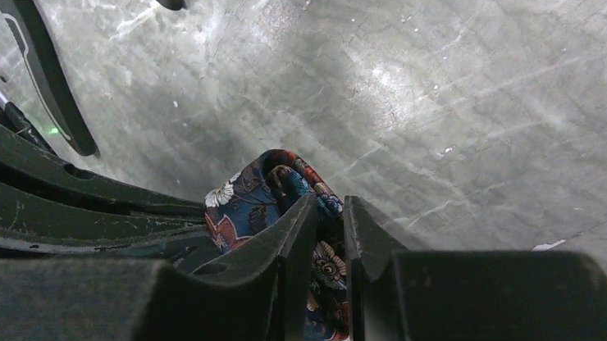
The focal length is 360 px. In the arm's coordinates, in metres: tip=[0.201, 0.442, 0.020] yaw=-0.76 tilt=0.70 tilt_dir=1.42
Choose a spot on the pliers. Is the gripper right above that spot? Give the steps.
Pliers: pixel (31, 36)
Spot straight below the gripper: (331, 201)
Gap right in the picture ≈ -0.184 m
Gap up in the picture ≈ 0.068 m
Picture right, in the arm's axes = (cos(yaw), sin(yaw)) = (cos(-0.76), sin(-0.76)) = (0.725, -0.689)
Picture up, in the arm's axes = (-sin(yaw), cos(yaw)) = (0.689, 0.725)
Move = gap right · picture right + gap up · picture up = -0.184 · (0.725, -0.689) + 0.068 · (0.689, 0.725) = (-0.087, 0.176) m
Goal = tip + move = (0.201, 0.442) + (-0.087, 0.176) = (0.114, 0.618) m
Distance to move = √((-0.087)² + 0.176²) = 0.196 m
Lined up (within 0.02 m)? 0.196 ≥ 0.02, so no
